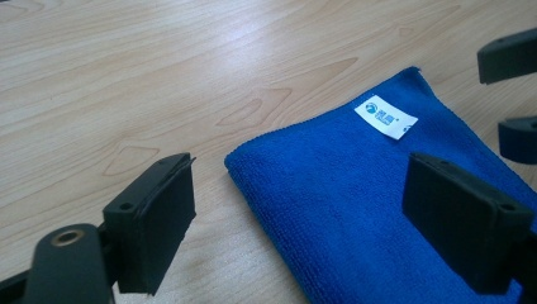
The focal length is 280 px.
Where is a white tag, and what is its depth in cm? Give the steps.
Location: (388, 119)
Edge pixels: (361, 104), (407, 130)
Apparent span = sqrt((407 - 361)**2 + (130 - 104)**2) = 53 px
Physical span ~ 3.4 cm
Depth = focal length * physical span / apparent span = 280 * 3.4 / 53 = 18.0 cm
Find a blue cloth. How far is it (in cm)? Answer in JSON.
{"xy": [318, 174], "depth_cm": 15.0}
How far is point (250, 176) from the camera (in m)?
0.137
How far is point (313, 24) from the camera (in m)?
0.246
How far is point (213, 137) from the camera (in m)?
0.168
